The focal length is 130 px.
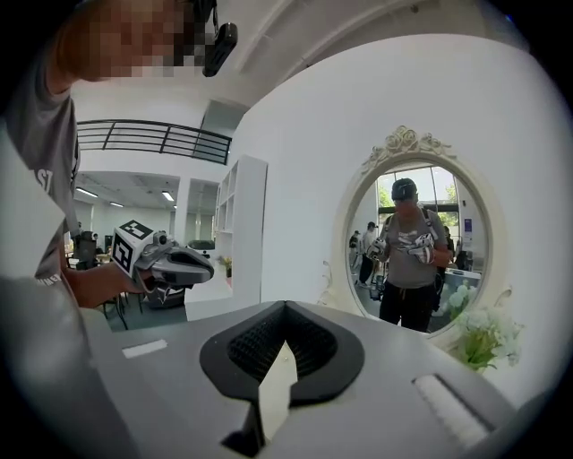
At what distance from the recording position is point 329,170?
1.906ft

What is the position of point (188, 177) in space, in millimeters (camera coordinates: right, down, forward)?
(-2107, -1119, 2393)

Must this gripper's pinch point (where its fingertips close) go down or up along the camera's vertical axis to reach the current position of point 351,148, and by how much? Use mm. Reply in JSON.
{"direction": "up", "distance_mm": 393}

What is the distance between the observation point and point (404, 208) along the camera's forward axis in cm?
34.3

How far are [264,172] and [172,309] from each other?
8.013ft

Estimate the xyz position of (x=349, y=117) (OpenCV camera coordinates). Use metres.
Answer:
(0.286, -0.513, 0.482)

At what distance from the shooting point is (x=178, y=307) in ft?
5.40

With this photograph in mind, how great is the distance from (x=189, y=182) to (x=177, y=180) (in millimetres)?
607

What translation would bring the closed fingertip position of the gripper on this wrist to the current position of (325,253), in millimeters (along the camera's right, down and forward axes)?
(173, 51, 465)

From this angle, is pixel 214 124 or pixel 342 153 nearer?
pixel 342 153

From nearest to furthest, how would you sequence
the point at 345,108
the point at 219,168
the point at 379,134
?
the point at 379,134 < the point at 345,108 < the point at 219,168

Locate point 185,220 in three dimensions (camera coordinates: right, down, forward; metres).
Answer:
(-2.044, -0.172, 2.340)

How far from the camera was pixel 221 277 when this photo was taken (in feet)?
4.55

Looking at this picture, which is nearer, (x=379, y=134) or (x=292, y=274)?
(x=379, y=134)

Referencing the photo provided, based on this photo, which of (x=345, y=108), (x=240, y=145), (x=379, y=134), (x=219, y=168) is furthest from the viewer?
(x=219, y=168)

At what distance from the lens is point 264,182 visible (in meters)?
1.11

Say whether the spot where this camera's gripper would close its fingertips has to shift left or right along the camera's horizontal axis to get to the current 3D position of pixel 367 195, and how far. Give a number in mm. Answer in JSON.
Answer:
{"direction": "right", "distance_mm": 295}

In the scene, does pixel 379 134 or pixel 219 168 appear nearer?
pixel 379 134

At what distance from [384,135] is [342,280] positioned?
0.57m

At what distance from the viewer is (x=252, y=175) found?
1.05 metres

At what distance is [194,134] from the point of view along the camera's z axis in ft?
8.37

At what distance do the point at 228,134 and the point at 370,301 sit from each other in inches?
184.99

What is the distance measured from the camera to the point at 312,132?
0.68m

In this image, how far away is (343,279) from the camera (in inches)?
19.11

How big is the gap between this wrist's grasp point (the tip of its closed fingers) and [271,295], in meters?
0.91

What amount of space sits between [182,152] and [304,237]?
3563 millimetres

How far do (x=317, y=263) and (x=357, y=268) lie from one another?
0.19m
